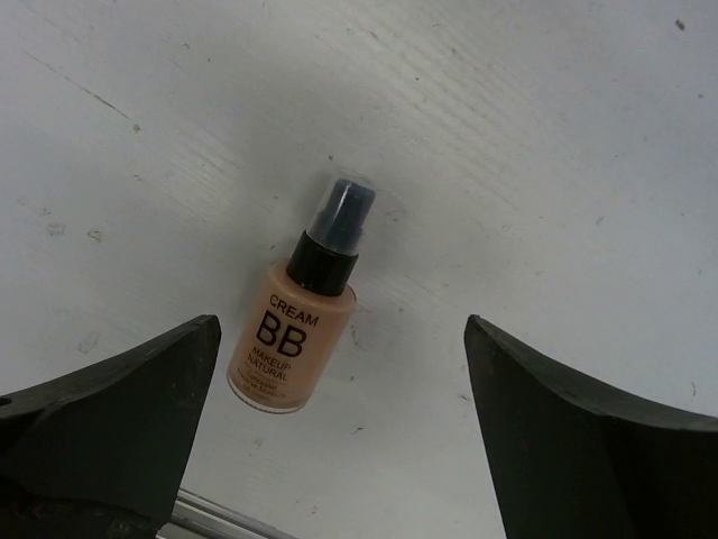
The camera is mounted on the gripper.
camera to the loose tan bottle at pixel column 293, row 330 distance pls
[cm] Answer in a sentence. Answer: In camera coordinates, the loose tan bottle at pixel column 293, row 330 has a depth of 15.7 centimeters.
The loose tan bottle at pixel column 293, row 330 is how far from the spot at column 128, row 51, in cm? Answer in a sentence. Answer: The Euclidean distance from the spot at column 128, row 51 to the loose tan bottle at pixel column 293, row 330 measures 11.3 centimeters.
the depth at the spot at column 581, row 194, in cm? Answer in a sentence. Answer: The estimated depth of the spot at column 581, row 194 from the camera is 17.9 centimeters.
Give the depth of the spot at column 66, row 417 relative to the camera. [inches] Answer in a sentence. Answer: Seen from the camera, the spot at column 66, row 417 lies at a depth of 2.8 inches.
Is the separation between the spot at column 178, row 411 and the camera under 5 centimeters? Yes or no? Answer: no
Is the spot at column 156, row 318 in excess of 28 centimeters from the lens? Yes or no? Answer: no
